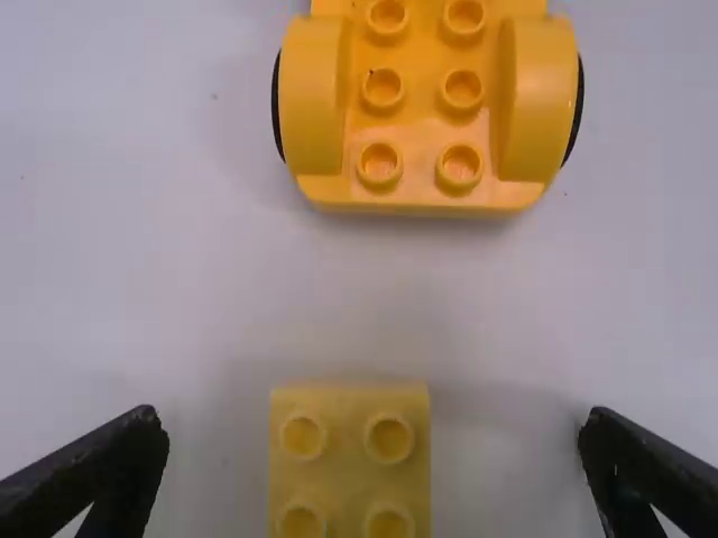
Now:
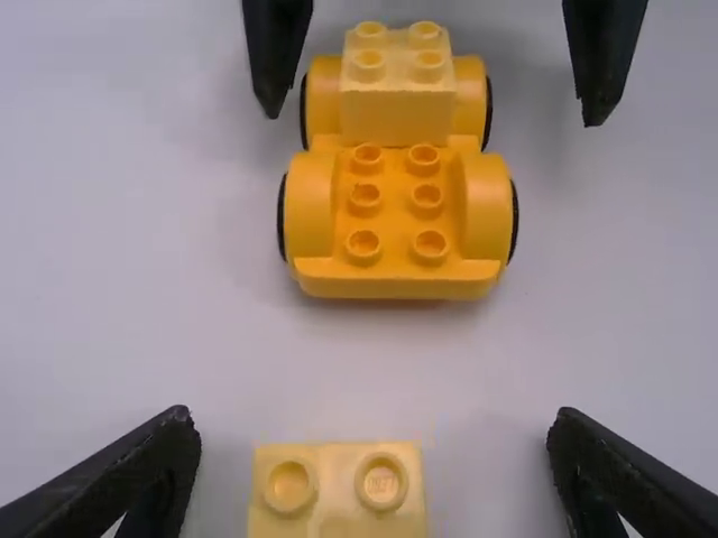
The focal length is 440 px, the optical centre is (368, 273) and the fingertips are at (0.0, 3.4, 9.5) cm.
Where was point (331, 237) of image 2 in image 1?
[339, 148]
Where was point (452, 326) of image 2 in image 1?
[479, 244]
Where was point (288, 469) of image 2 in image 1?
[300, 422]
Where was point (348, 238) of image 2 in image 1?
[360, 154]
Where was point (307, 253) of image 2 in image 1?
[311, 170]
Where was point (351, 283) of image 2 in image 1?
[364, 206]
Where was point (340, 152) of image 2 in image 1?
[350, 10]
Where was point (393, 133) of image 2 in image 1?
out of view
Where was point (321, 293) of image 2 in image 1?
[328, 208]
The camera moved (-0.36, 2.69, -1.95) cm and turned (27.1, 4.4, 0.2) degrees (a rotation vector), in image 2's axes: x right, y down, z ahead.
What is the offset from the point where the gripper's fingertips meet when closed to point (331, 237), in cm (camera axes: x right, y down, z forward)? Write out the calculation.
Same point in image 1: (339, 148)
Lens distortion: small
With the camera's turn undone = (339, 148) rotated by (-27.1, -4.4, -0.2) degrees = (305, 361)
Shift in y = 361 - 237 = 124 px
Pixels from centre = 361 - 273 = 88 px
Depth = (focal length × move down - pixels from centre × move ahead) / shift = (440 × 2.69 - 88 × (-1.95)) / 124 = (1183.6 - (-171.6)) / 124 = 1355.2 / 124 = 10.9 cm
Right of the camera = (x - centre x) × depth / focal length = (331 - 368) × 10.9 / 440 = -0.9 cm
Down from the camera = (y - centre y) × depth / focal length = (237 - 273) × 10.9 / 440 = -0.9 cm
Offset = (right, down, depth) - fingertips = (-0.9, -0.9, 10.9) - (0.0, 3.4, 9.5) = (-0.9, -4.3, 1.4) cm
Is that point where the fingertips would close? no
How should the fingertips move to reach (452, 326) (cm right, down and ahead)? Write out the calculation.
Same point in image 1: (479, 244)
Lens distortion: small
With the camera's turn undone = (479, 244) rotated by (-27.1, -4.4, -0.2) degrees = (451, 461)
Shift in y = 461 - 326 = 135 px
Pixels from centre = 461 - 273 = 188 px
Depth = (focal length × move down - pixels from centre × move ahead) / shift = (440 × 2.69 - 188 × (-1.95)) / 135 = (1183.6 - (-366.6)) / 135 = 1550.2 / 135 = 11.5 cm
Right of the camera = (x - centre x) × depth / focal length = (452 - 368) × 11.5 / 440 = 2.2 cm
Down from the camera = (y - centre y) × depth / focal length = (326 - 273) × 11.5 / 440 = 1.4 cm
Offset = (right, down, depth) - fingertips = (2.2, 1.4, 11.5) - (0.0, 3.4, 9.5) = (2.2, -2.0, 2.0) cm
Is that point where the fingertips would close? no
